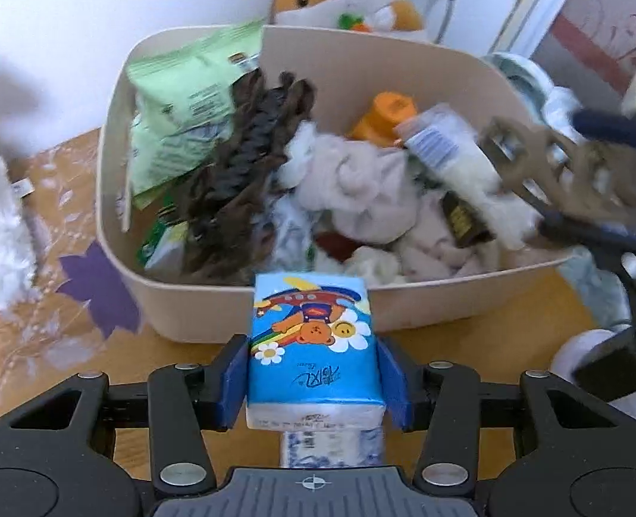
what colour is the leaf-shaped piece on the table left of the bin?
Dark purple

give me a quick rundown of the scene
A gripper is holding a small blue cartoon-printed pack in front of a pale bin on a table. The bin has a mix of stuff in it, including a green packet, dark brown ruffled fabric, pale crumpled cloth and something orange. Another pack with a blue and white pattern is visible below the held one.

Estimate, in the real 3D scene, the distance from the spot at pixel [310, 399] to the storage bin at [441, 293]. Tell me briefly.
Roughly 13.0 centimetres.

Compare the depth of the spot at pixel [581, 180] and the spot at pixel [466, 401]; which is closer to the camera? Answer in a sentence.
The spot at pixel [466, 401] is closer to the camera.

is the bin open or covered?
It's open at the top, with the contents showing.

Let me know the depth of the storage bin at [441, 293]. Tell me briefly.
Somewhere near 23.4 centimetres.

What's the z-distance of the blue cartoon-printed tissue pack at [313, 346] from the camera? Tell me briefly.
Roughly 14.0 centimetres.

